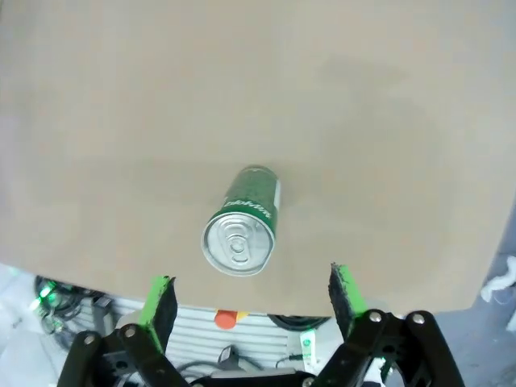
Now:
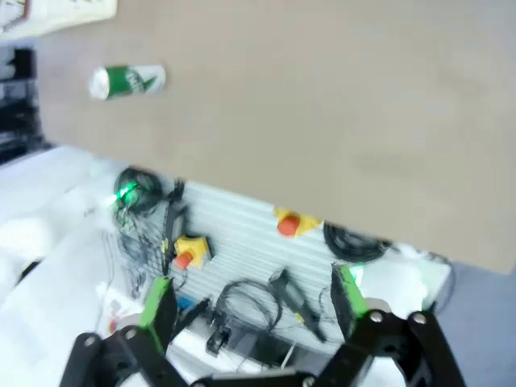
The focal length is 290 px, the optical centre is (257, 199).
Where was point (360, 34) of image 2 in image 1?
[274, 102]
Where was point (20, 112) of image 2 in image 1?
out of view
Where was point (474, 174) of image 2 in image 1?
[425, 235]
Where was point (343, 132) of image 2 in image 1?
hidden
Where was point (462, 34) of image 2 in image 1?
[400, 80]
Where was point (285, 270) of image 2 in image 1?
[233, 346]
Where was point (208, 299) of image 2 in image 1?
out of view
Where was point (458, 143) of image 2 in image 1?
[404, 209]
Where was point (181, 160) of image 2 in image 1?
[91, 271]
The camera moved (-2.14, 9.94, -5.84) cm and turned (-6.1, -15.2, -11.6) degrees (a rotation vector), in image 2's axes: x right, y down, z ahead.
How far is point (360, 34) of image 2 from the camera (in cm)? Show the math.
Same point in image 1: (274, 102)
Lens distortion: too large to triangulate
Estimated depth ~ 32.2 cm
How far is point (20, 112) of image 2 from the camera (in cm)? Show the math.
Same point in image 1: out of view, so can't triangulate
Estimated depth ~ 202.6 cm
